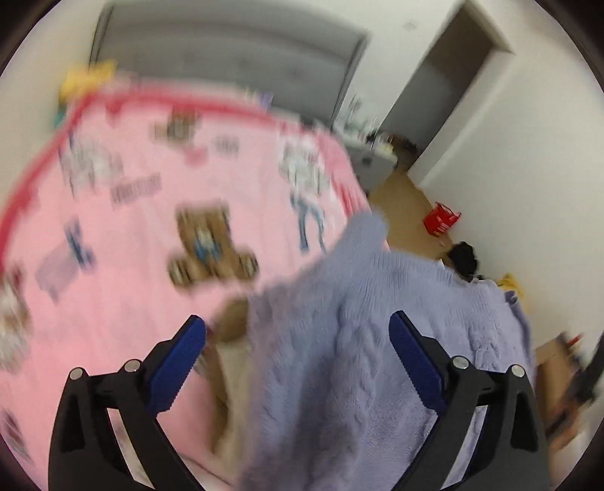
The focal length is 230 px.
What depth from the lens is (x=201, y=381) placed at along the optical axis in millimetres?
311

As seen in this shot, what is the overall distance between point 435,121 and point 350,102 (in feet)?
8.610

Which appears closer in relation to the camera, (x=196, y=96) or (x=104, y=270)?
(x=104, y=270)

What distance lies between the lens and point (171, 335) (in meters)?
0.334

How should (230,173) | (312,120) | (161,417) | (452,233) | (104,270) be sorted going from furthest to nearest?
1. (452,233)
2. (312,120)
3. (230,173)
4. (104,270)
5. (161,417)

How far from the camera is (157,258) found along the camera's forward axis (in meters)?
0.400

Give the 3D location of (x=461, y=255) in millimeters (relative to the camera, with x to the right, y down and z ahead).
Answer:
(1253, 26, 1456)

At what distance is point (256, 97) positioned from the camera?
36.99 inches

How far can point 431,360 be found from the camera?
0.071 metres

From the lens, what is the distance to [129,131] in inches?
22.29

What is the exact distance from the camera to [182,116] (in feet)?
2.301

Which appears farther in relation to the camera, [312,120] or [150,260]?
[312,120]

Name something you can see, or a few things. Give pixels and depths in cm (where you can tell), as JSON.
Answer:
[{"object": "pink cartoon-print blanket", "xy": [133, 227], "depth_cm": 41.1}, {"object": "lavender cable-knit sweater", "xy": [362, 340]}]

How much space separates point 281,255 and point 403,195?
1890 mm

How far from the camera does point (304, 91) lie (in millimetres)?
1049

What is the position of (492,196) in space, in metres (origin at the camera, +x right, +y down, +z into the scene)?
(1.657, -0.479, 1.411)

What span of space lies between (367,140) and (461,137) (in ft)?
4.117

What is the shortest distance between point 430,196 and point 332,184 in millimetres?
1883
